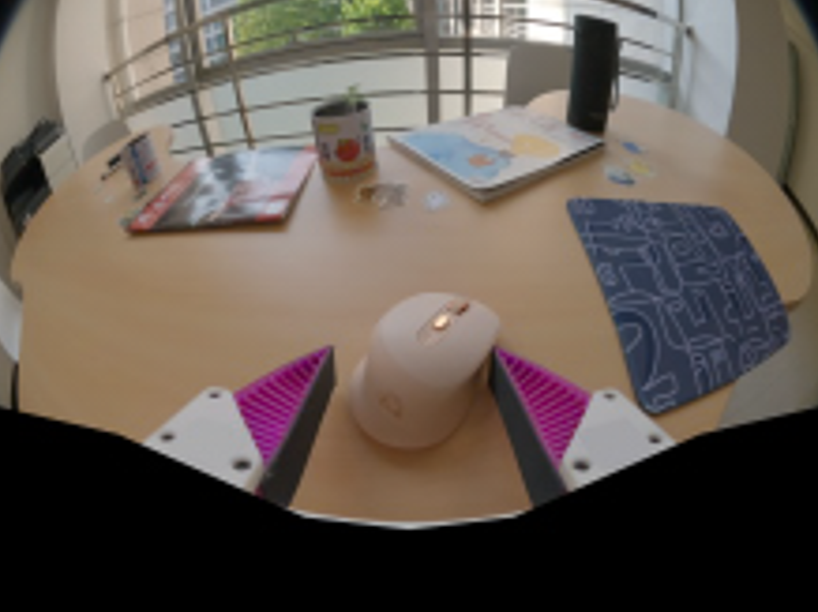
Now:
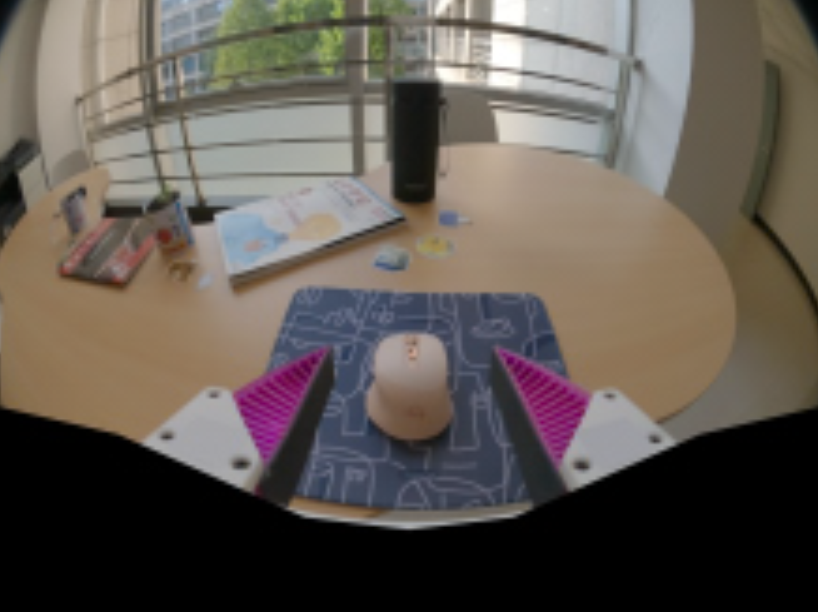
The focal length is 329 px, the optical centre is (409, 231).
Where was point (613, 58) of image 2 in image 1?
[666, 23]
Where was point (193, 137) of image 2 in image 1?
[247, 98]
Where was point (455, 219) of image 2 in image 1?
[637, 148]
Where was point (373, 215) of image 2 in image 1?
[575, 139]
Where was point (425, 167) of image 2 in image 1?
[606, 98]
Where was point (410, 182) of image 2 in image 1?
[593, 111]
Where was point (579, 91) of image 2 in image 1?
[636, 51]
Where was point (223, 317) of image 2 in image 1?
[500, 236]
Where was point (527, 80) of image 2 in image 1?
hidden
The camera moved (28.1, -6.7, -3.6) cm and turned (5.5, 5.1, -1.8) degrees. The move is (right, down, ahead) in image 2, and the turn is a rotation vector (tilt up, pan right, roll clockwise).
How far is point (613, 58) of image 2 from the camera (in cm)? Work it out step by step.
Match in image 1: (666, 23)
Lens distortion: too large to triangulate
Depth ≈ 136.7 cm
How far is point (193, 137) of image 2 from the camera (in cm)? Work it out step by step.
Match in image 1: (247, 98)
Lens distortion: too large to triangulate
Depth ≈ 171.2 cm
